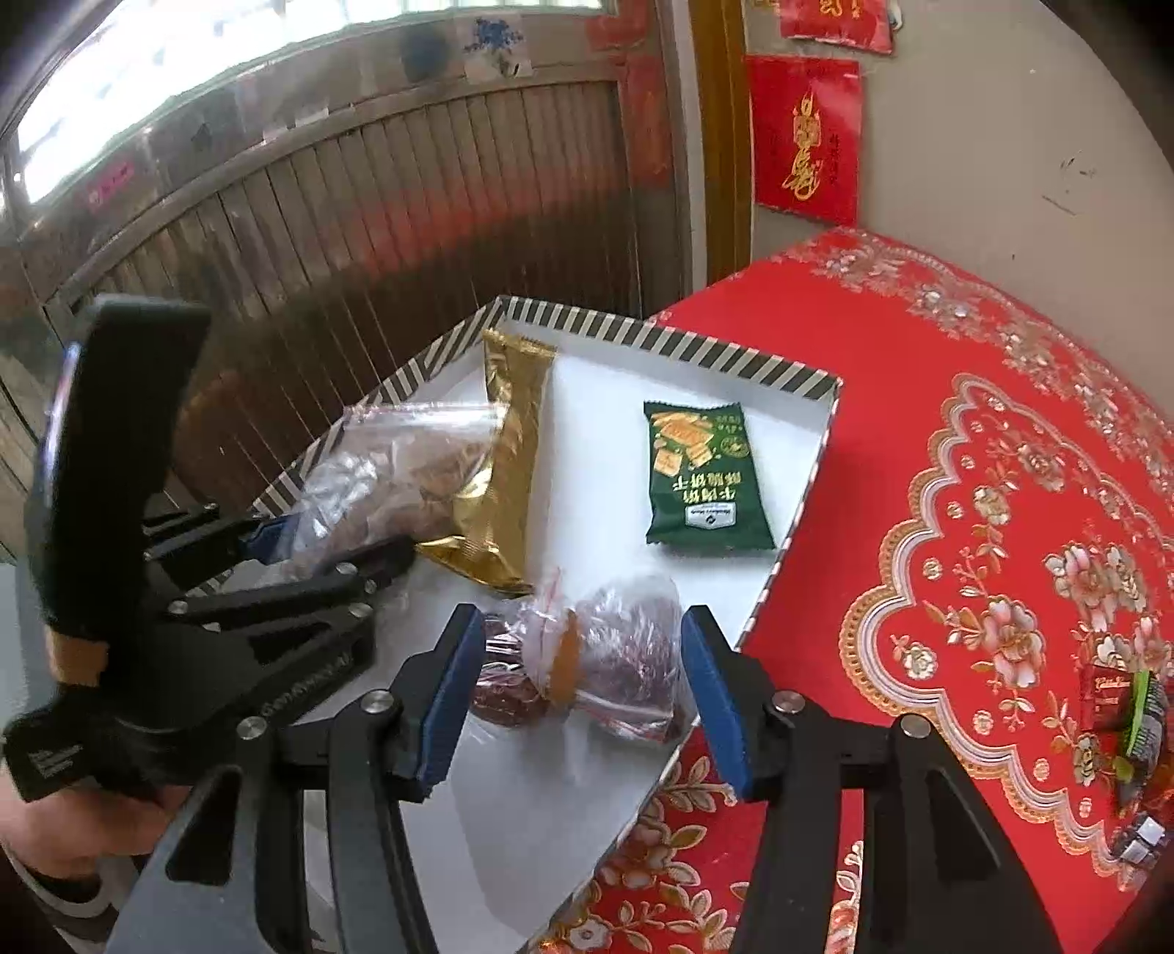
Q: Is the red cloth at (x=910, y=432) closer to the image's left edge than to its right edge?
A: No.
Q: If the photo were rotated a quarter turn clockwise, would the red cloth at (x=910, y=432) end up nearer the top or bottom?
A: Bottom.
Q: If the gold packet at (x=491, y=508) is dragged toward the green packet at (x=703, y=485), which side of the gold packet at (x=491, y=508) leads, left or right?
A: Right.
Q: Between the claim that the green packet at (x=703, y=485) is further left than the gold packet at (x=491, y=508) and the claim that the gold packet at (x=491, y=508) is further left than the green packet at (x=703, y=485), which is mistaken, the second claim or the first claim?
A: The first claim.
